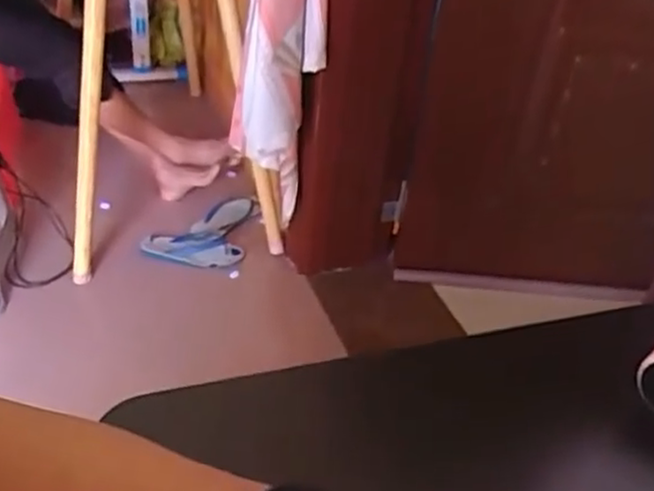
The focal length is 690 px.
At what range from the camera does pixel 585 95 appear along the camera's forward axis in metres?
1.412

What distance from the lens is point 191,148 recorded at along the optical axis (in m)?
1.778

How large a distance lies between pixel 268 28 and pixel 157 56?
52.67 inches

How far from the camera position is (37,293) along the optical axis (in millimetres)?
1541

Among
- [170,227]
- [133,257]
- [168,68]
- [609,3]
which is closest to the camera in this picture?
[609,3]

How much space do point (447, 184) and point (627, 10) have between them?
1.802 ft

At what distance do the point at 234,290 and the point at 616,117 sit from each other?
940 mm

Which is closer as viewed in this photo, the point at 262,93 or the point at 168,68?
the point at 262,93

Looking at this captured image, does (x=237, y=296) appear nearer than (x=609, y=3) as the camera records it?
No

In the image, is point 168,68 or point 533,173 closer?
point 533,173

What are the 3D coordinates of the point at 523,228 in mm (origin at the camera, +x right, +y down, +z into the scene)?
(471, -41, 1645)

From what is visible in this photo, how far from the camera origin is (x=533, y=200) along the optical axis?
63.47 inches

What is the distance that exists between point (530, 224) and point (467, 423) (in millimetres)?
1276

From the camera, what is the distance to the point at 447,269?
1.759m

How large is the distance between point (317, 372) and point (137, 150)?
1.492 m

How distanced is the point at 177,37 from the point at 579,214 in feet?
4.931

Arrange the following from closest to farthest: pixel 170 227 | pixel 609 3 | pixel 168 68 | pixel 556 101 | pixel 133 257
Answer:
pixel 609 3, pixel 556 101, pixel 133 257, pixel 170 227, pixel 168 68

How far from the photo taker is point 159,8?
7.681 ft

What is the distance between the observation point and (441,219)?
1.707 m

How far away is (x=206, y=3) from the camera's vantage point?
6.981 ft

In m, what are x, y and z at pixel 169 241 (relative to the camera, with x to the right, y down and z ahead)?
(-0.390, -0.010, 1.695)

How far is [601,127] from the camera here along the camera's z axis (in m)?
1.462

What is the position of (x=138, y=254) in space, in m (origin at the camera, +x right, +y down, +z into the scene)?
(-0.447, 0.022, 1.625)
